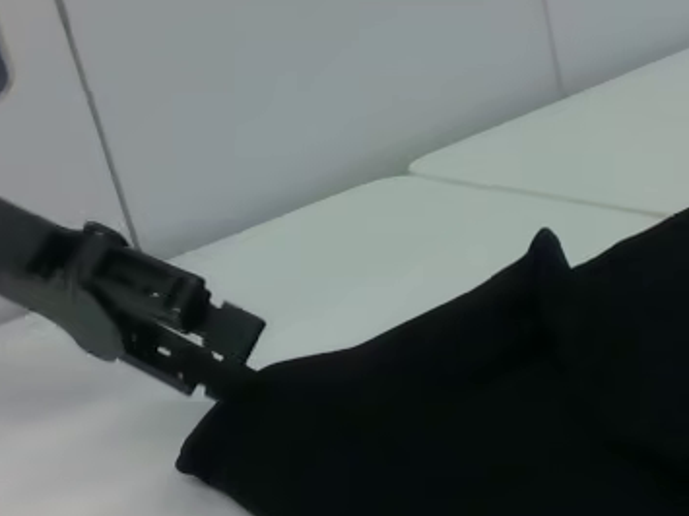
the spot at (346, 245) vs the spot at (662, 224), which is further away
the spot at (346, 245)

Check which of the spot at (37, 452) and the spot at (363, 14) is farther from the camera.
the spot at (363, 14)

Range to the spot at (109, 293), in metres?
0.515m

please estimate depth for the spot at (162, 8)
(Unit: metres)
0.798m

